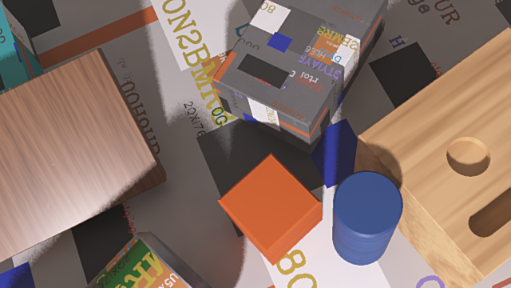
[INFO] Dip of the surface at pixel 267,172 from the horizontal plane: 0 deg
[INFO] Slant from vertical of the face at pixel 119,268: 54 deg
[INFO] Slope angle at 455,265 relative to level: 90 deg
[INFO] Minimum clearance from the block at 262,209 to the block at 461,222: 1.2 inches
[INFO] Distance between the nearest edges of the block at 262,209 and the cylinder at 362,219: 0.3 inches
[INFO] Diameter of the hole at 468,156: 0.8 inches
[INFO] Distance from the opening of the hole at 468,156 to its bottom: 0.2 inches
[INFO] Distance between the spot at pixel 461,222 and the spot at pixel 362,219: 1.8 inches
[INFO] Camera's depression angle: 67 deg
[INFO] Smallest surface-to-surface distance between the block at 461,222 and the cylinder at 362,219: 0.2 inches
